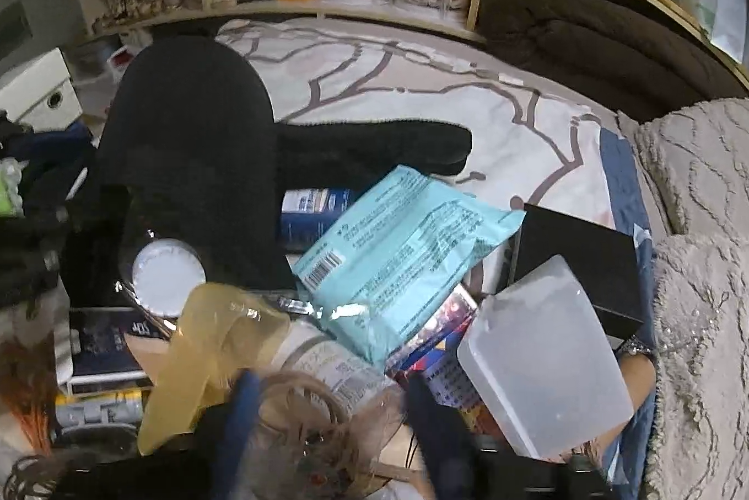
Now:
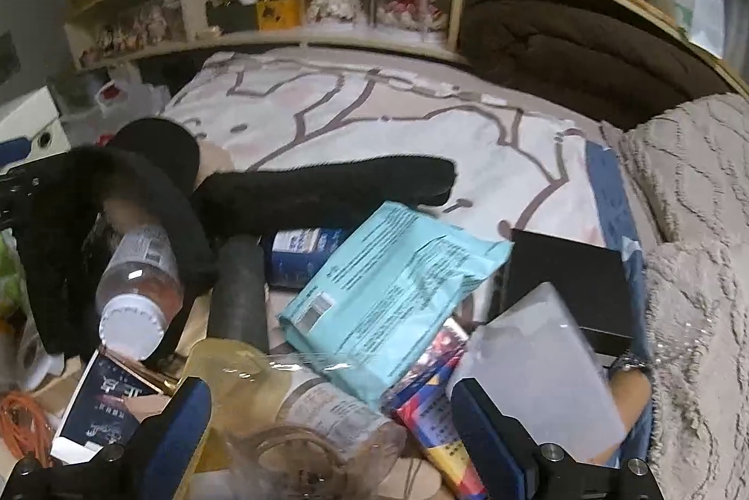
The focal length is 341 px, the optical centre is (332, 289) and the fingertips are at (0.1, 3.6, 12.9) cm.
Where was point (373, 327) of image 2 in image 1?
[383, 285]
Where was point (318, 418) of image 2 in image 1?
[322, 375]
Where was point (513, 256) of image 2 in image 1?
[525, 229]
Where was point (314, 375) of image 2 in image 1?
[319, 333]
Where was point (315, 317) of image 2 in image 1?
[324, 273]
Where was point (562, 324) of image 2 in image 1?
[573, 300]
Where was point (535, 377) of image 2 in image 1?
[543, 352]
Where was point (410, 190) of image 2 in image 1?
[424, 156]
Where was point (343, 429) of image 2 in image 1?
[347, 388]
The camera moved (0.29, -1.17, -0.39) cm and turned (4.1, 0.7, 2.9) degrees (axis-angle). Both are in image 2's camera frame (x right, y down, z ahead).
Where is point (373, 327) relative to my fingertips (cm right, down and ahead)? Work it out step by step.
Same point in image 1: (383, 285)
Lens distortion: small
Corrected for the turn = (383, 285) rotated by (-4.1, -0.7, -2.9) degrees = (379, 307)
Shift in y = 307 - 327 = -20 px
Pixels from centre = 307 - 289 = 18 px
Depth = (focal length * move down - pixels from centre * move ahead) / shift = (341 * (-1.17) - 18 * (-0.39)) / (-20) = (-398.97 - (-7.02)) / (-20) = -391.95 / (-20) = 19.6 cm
Right of the camera = (x - centre x) * depth / focal length = (373 - 332) * 19.6 / 341 = 2.4 cm
Down from the camera = (y - centre y) * depth / focal length = (327 - 289) * 19.6 / 341 = 2.2 cm
From the fingertips = (right, down, depth) - fingertips = (2.4, 2.2, 19.6) - (0.1, 3.6, 12.9) = (2.3, -1.4, 6.7) cm
Between the fingers? no
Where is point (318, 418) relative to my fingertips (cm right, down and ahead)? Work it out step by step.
Same point in image 1: (322, 375)
Lens distortion: too large to triangulate
Depth by eye: about 16.7 cm
Right of the camera: about -0.7 cm
Down from the camera: about 6.6 cm
From the fingertips = (right, down, depth) - fingertips = (-0.7, 6.6, 16.7) - (0.1, 3.6, 12.9) = (-0.8, 3.0, 3.8) cm
Between the fingers? no
